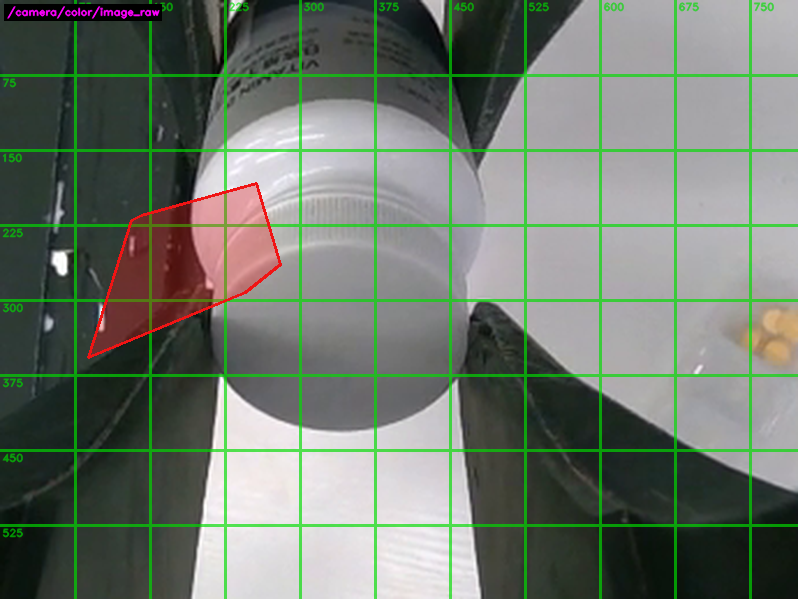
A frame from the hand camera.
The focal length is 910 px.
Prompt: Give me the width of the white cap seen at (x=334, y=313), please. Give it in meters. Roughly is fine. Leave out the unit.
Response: 0.04

